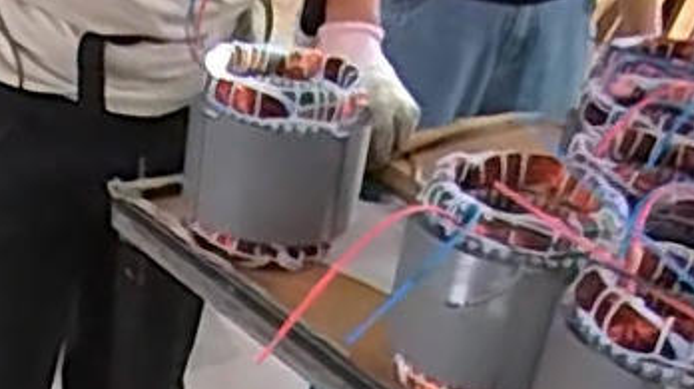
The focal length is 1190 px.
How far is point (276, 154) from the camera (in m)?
1.00
